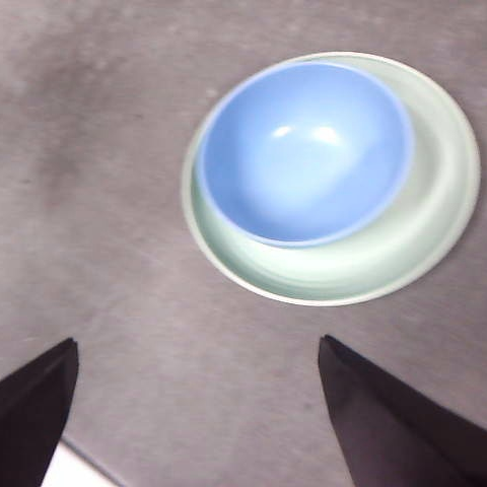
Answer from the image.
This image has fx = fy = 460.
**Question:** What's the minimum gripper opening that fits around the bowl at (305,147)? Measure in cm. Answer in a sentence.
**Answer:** The breadth of the bowl at (305,147) is about 14.0 centimetres.

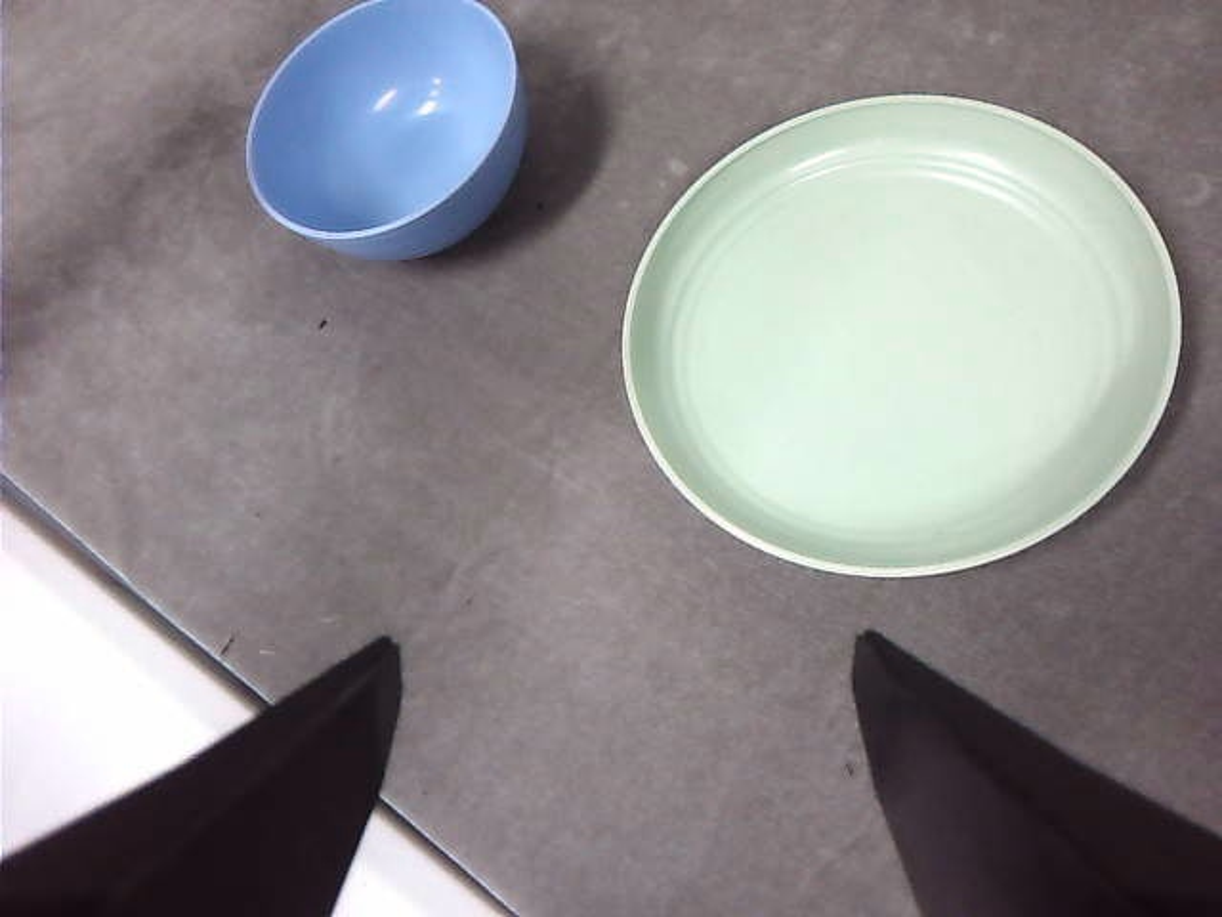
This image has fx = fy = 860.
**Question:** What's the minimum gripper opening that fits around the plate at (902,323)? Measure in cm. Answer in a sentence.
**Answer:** The breadth of the plate at (902,323) is about 20.0 centimetres.

